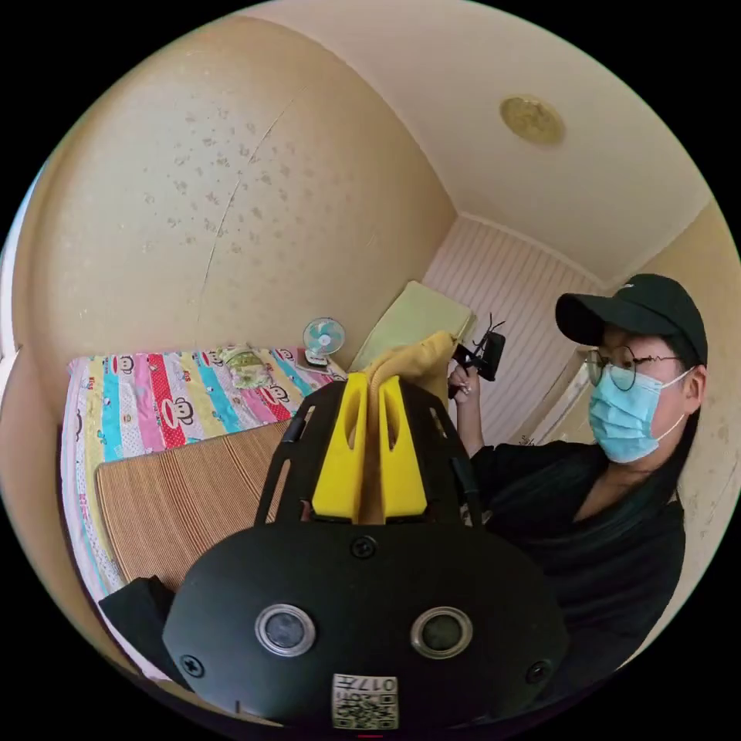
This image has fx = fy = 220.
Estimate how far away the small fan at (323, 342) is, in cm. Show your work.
True size ~ 40.6 cm
Opposite edges: (305, 328), (335, 352)
Size in pixels = sqrt((335 - 305)**2 + (352 - 328)**2) = 38 px
Depth = focal length * true size / size in pixels = 220 * 40.6 / 38 = 235.1 cm
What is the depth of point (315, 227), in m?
1.522
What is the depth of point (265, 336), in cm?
191.4
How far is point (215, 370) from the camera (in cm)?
142.1
